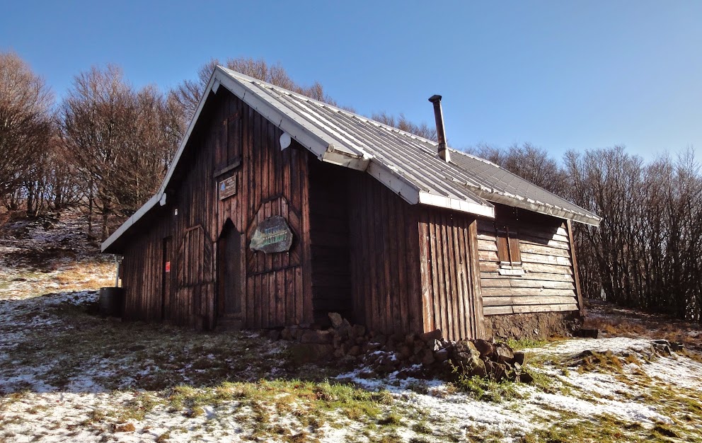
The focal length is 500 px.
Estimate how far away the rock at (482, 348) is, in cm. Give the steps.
Edge pixels: (475, 347), (494, 347)
Actual size ≈ 26.9 cm
Size in the image = 494 - 475 = 19 px
Depth = focal length * actual size / size in the image = 500 * 26.9 / 19 = 707.9 cm
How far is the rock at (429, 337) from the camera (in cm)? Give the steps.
Edge pixels: (421, 340), (442, 333)
Actual size ≈ 33.2 cm
Size in the image = sqrt((442 - 421)^2 + (340 - 333)^2) = 22 px
Depth = focal length * actual size / size in the image = 500 * 33.2 / 22 = 754.5 cm
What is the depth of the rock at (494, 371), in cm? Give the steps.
Edge pixels: (486, 370), (507, 370)
Actual size ≈ 29.2 cm
Size in the image = 507 - 486 = 21 px
Depth = focal length * actual size / size in the image = 500 * 29.2 / 21 = 695.2 cm
